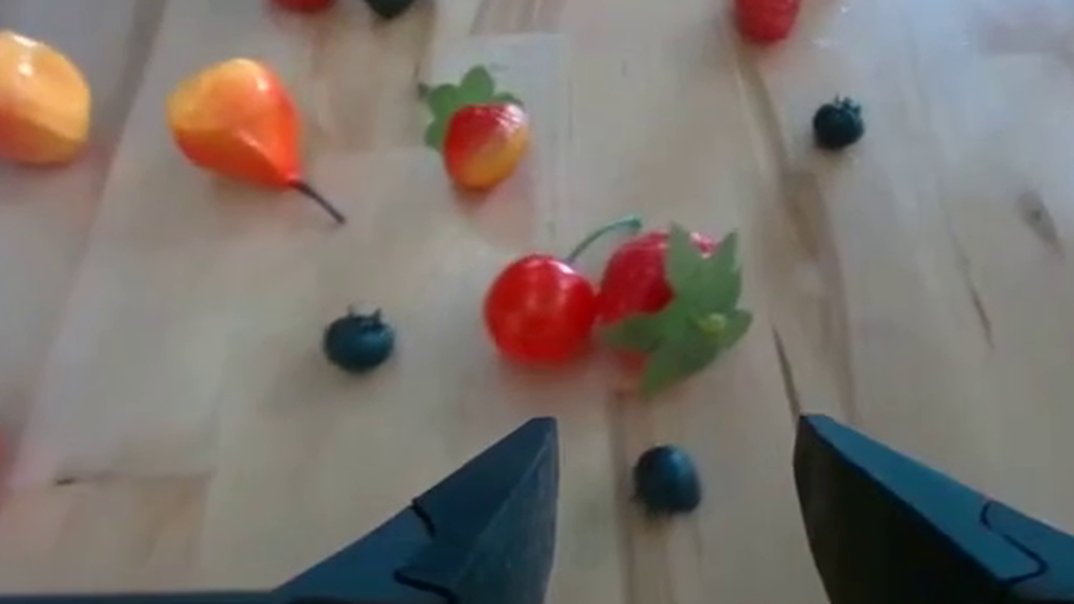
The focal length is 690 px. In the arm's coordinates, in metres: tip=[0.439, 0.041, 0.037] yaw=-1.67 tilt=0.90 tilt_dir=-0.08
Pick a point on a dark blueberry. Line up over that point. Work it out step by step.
Dark blueberry: at (665, 478)
Where the gripper would land: (674, 532)
Error right in the image ≈ -0.002 m
Error up in the image ≈ 0.010 m
Image right, in the arm's axes = (cos(yaw), sin(yaw)) = (cos(-1.67), sin(-1.67)) = (-0.099, -0.995)
Image up, in the arm's axes = (-sin(yaw), cos(yaw)) = (0.995, -0.099)
Move = error right × image right + error up × image up = -0.002 × (-0.099, -0.995) + 0.010 × (0.995, -0.099) = (0.010, 0.001) m
Target = tip + move = (0.439, 0.041) + (0.010, 0.001) = (0.449, 0.042) m
Distance to move = √(0.010² + 0.001²) = 0.010 m
Already lined up (within 0.02 m)? 0.010 < 0.02, so yes
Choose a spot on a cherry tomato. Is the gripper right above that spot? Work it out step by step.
Cherry tomato: at (537, 307)
Where the gripper would land: (674, 532)
Error right in the image ≈ -0.031 m
Error up in the image ≈ 0.044 m
Image right, in the arm's axes = (cos(yaw), sin(yaw)) = (cos(-1.67), sin(-1.67)) = (-0.099, -0.995)
Image up, in the arm's axes = (-sin(yaw), cos(yaw)) = (0.995, -0.099)
Move = error right × image right + error up × image up = -0.031 × (-0.099, -0.995) + 0.044 × (0.995, -0.099) = (0.047, 0.026) m
Target = tip + move = (0.439, 0.041) + (0.047, 0.026) = (0.486, 0.067) m
Distance to move = √(0.047² + 0.026²) = 0.054 m
Lined up (within 0.02 m)? 0.054 ≥ 0.02, so no
